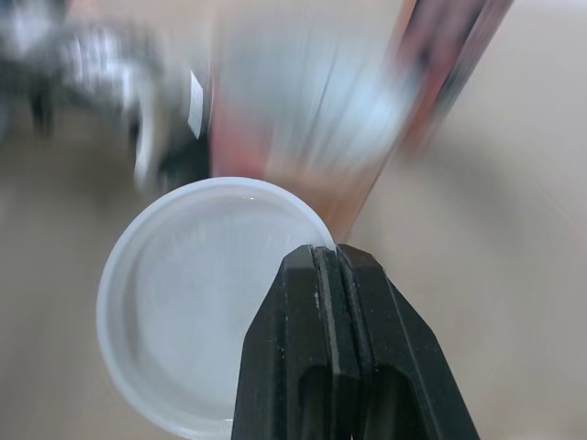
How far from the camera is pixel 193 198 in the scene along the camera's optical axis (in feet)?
0.333

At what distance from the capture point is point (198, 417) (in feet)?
0.305

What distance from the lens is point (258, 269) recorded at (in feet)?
0.353

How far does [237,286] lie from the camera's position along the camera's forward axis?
0.351 feet

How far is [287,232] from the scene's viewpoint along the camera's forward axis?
10.7cm

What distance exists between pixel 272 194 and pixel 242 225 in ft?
0.044

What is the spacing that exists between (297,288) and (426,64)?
0.228 m

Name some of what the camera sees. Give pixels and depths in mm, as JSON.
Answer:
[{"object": "lid", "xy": [206, 302], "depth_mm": 105}]

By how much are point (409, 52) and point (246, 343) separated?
0.240 metres

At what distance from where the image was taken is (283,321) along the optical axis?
0.063 metres

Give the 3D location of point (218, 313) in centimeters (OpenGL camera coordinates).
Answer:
(-2.3, -2.7, -10.5)

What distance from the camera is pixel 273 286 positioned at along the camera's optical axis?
7.6cm

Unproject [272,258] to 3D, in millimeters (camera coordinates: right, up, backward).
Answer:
(-7, -11, -108)

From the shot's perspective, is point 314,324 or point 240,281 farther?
point 240,281

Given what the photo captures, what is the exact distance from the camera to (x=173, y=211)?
0.332 ft

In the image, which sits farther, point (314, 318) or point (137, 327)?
point (137, 327)

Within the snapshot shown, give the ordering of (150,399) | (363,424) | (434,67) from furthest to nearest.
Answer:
1. (434,67)
2. (150,399)
3. (363,424)
